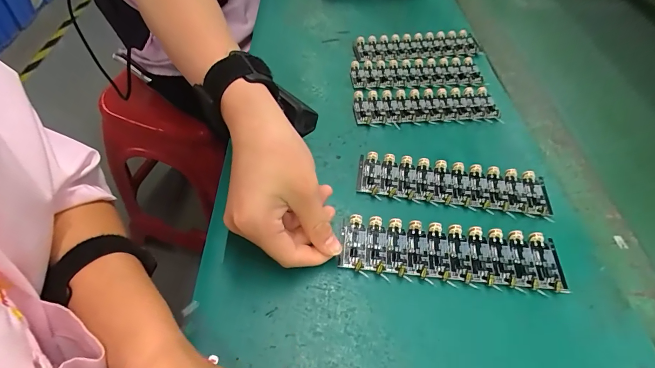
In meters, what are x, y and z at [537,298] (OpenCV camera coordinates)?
(0.148, 0.081, 0.252)

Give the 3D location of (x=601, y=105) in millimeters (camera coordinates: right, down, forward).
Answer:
(746, -214, 971)

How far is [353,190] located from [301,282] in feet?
0.307

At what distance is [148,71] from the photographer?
64.0 cm

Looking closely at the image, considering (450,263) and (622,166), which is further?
(622,166)

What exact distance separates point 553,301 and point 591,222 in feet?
0.334

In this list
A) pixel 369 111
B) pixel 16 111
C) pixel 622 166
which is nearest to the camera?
pixel 16 111

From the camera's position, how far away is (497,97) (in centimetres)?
40.5

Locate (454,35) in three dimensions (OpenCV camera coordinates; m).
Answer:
(0.171, -0.200, 0.481)

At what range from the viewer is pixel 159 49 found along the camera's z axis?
2.012 ft

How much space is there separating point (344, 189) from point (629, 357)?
22.2cm

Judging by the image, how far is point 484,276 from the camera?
259mm

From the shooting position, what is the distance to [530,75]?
0.859 metres

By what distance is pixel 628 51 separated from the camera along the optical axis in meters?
0.834

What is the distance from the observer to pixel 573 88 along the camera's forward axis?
3.010 ft

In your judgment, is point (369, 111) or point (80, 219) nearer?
point (80, 219)

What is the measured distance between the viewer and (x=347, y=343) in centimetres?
22.9

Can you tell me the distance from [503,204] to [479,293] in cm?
8.9

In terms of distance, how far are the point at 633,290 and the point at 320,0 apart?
20.61 inches

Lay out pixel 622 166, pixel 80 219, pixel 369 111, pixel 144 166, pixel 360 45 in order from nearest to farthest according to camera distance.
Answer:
pixel 80 219 < pixel 369 111 < pixel 360 45 < pixel 144 166 < pixel 622 166

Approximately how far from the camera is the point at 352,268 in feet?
0.854

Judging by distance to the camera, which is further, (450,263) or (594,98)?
(594,98)

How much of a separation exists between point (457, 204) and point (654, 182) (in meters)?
1.272
